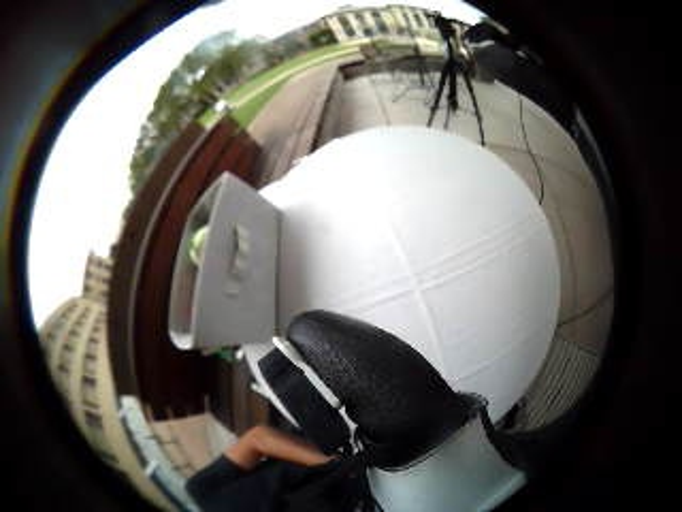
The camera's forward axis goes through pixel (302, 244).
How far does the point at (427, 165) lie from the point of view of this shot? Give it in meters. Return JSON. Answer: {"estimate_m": 0.288}
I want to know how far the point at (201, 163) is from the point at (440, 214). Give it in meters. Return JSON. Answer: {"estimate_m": 1.337}
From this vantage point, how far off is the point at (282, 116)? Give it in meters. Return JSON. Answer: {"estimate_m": 1.696}
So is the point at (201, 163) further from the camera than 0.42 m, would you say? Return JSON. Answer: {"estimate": true}
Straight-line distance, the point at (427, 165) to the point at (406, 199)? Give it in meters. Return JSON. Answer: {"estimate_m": 0.113}
